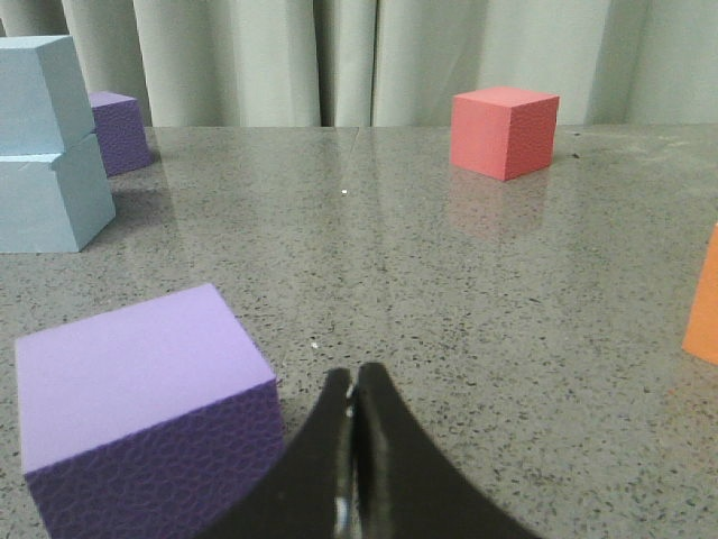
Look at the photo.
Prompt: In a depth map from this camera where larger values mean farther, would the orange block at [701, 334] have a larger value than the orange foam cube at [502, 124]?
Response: no

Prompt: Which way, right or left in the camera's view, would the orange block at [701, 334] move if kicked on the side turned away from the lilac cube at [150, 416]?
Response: left

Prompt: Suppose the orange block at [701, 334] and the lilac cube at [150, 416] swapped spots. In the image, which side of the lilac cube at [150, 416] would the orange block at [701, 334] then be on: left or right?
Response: left

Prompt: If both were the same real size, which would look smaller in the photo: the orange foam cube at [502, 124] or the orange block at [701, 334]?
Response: the orange foam cube

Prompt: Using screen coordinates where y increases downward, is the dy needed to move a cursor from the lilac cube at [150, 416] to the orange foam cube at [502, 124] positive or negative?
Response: negative

